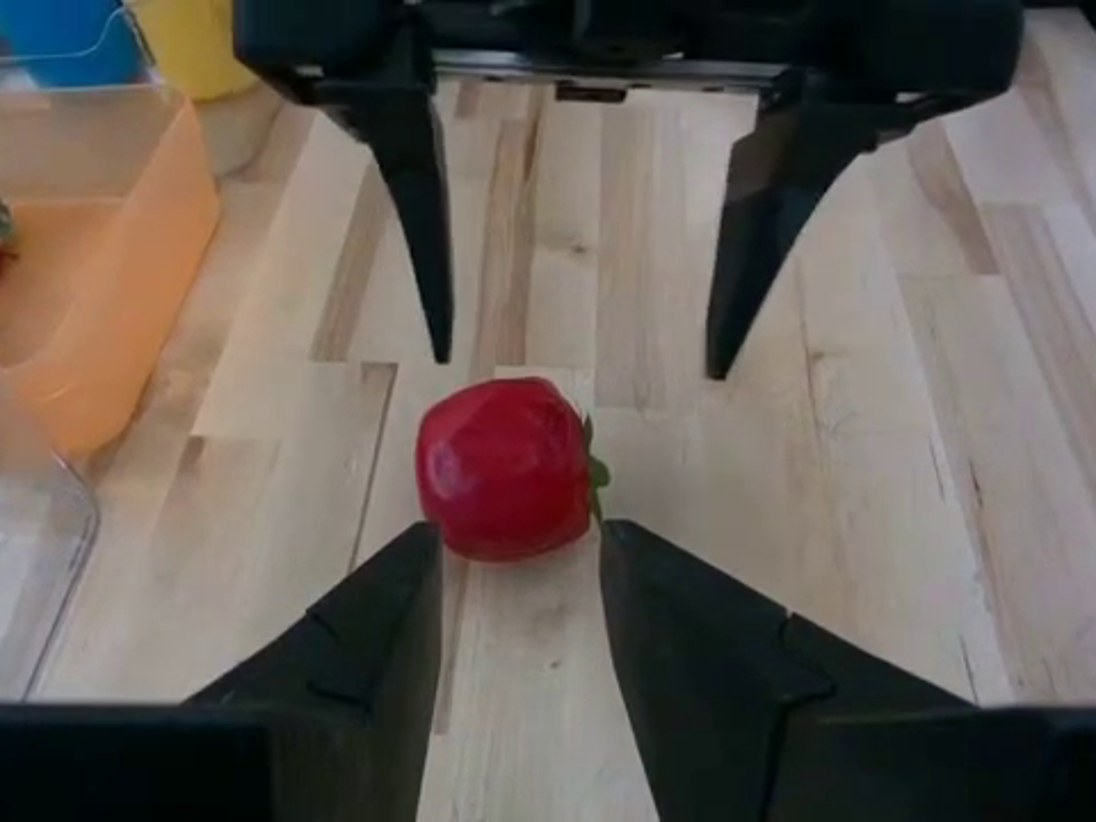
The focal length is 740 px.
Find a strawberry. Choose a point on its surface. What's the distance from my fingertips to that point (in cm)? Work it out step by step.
Where the fingertips would meet: pixel (527, 546), depth ≈ 11.0 cm
Strawberry: pixel (508, 466), depth ≈ 23.2 cm
Ahead = object depth - fingertip depth = 23.2 - 11.0 = 12.2 cm
Right of the fingertips ≈ 0.5 cm
Down from the fingertips ≈ -0.4 cm
Distance = √(ahead² + right² + down²) = √(12.2² + 0.5² + (-0.4)²) = 12.2 cm
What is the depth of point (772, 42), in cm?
19.1
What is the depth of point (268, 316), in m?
0.363
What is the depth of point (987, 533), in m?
0.261
